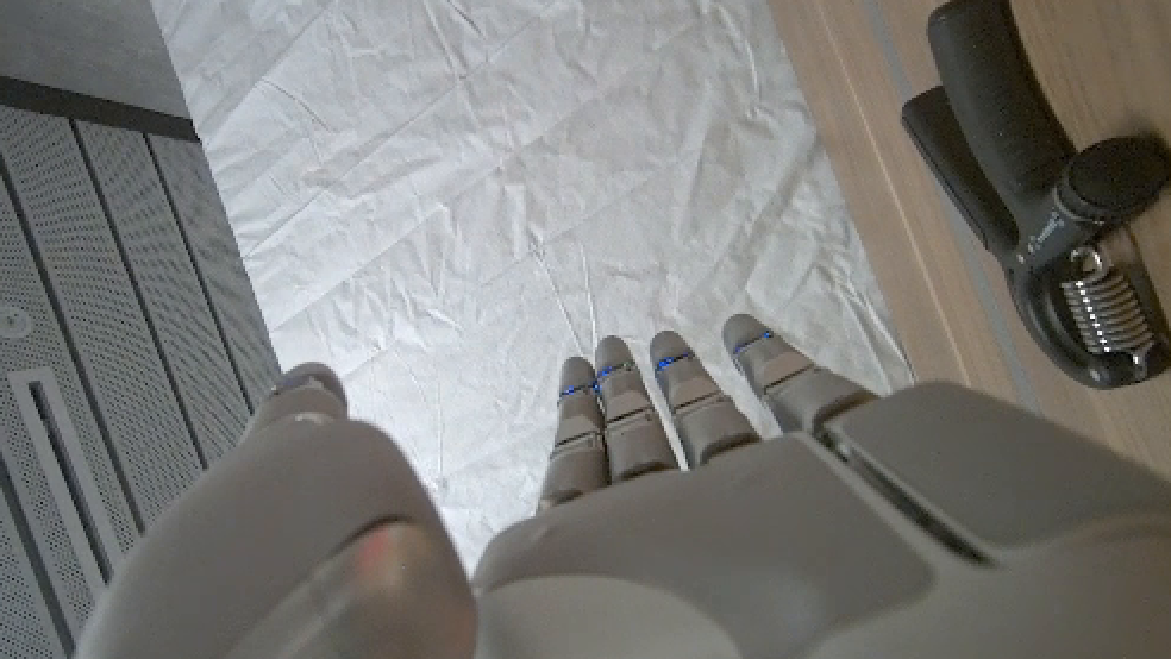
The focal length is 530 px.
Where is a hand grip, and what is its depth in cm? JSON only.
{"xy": [1015, 136], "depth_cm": 20.6}
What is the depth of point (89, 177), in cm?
143.7
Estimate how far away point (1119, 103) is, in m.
0.171
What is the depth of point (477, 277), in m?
0.731
